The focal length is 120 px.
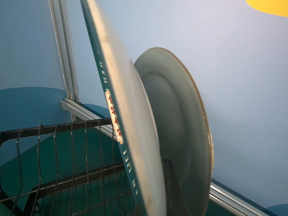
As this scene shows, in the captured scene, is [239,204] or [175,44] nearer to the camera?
[175,44]

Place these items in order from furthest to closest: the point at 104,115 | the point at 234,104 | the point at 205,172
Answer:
1. the point at 104,115
2. the point at 234,104
3. the point at 205,172

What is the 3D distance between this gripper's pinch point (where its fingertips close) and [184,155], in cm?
3.3

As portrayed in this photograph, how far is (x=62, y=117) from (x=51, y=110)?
0.053m

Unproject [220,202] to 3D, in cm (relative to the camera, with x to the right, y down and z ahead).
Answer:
(21.8, 25.2, 34.6)

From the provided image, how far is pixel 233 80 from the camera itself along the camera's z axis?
24.8 centimetres

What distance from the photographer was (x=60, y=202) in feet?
1.183

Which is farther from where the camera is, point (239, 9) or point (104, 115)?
point (104, 115)

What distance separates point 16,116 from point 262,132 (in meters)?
0.714

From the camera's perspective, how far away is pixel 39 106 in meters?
0.483

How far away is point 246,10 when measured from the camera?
0.621 feet

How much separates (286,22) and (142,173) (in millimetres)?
314

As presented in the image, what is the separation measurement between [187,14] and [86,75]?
40.5 cm

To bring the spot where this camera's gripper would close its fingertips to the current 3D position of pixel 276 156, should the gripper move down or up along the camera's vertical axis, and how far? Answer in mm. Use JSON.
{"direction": "down", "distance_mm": 69}

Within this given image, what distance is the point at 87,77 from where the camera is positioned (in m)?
0.488

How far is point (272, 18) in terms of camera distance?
17.8 cm

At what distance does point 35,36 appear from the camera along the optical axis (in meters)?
0.388

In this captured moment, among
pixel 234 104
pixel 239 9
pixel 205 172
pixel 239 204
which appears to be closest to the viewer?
pixel 205 172

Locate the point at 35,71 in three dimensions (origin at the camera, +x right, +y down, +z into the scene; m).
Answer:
(-0.352, -0.115, 0.428)

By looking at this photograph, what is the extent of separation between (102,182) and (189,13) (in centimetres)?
47.3

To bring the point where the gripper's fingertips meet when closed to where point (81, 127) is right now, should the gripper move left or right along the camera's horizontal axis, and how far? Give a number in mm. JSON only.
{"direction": "left", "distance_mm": 131}

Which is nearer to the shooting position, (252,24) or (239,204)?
(252,24)

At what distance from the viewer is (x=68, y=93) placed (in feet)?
1.779

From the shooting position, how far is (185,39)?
0.258 metres

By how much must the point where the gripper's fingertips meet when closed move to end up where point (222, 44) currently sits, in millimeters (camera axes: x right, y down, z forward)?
(155, -167, 131)

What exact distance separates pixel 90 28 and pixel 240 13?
274 millimetres

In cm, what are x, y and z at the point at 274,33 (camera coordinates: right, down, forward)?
(23.5, -12.5, 18.5)
